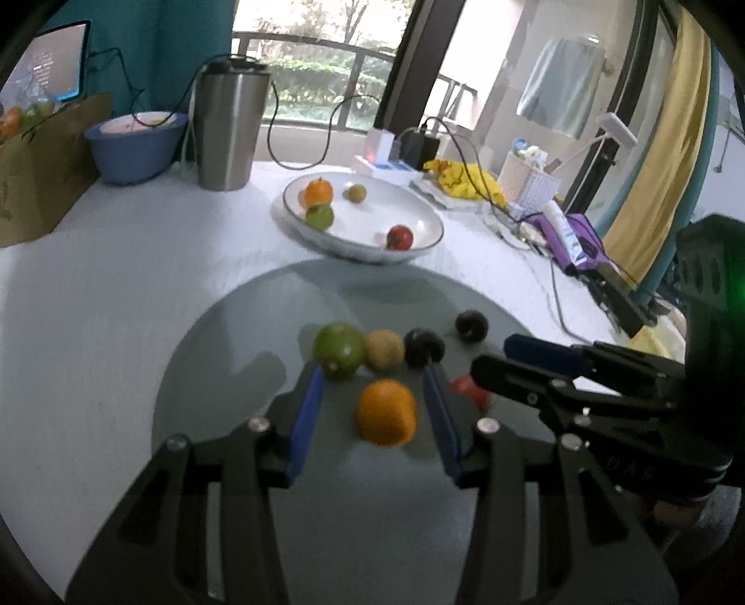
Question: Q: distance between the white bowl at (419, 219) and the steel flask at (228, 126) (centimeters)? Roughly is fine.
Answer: Estimated: 25 centimeters.

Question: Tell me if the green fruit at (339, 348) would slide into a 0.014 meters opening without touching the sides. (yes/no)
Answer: no

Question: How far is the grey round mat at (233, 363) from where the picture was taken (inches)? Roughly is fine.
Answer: It's about 6 inches away.

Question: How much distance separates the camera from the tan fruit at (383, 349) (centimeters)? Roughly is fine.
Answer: Around 17 centimeters.

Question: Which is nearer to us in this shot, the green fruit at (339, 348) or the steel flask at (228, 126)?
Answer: That's the green fruit.

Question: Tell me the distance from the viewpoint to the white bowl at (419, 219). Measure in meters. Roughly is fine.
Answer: 0.33 meters.

